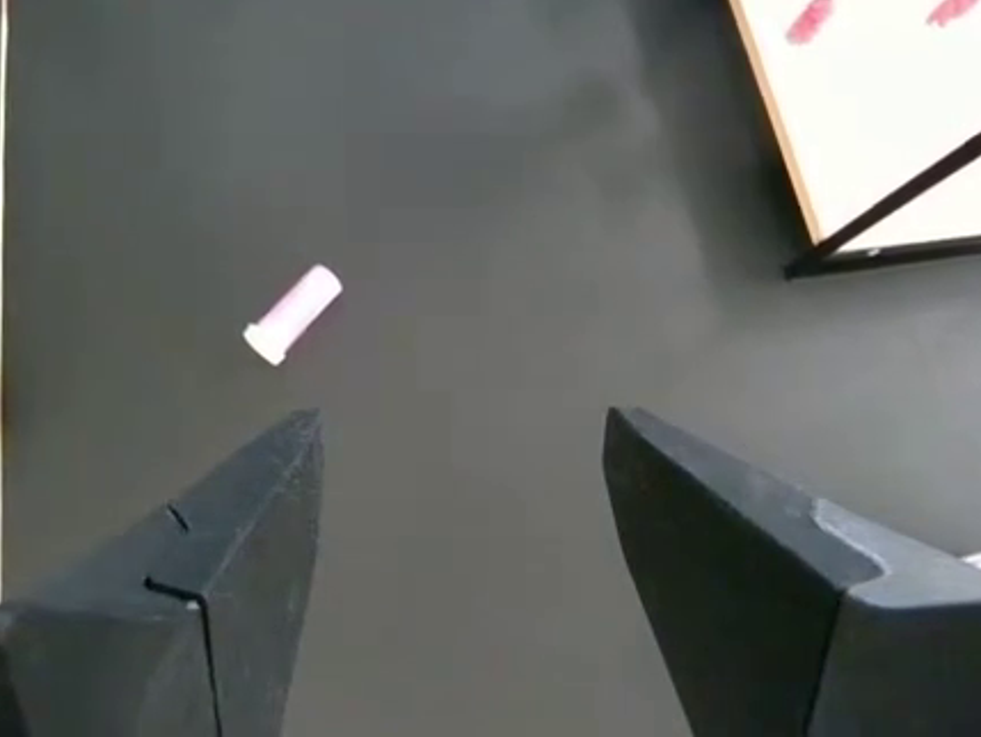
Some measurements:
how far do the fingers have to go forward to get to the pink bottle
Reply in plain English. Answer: About 31.8 centimeters along the axis.
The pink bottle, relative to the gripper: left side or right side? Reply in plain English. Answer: Left, as far as I can tell.
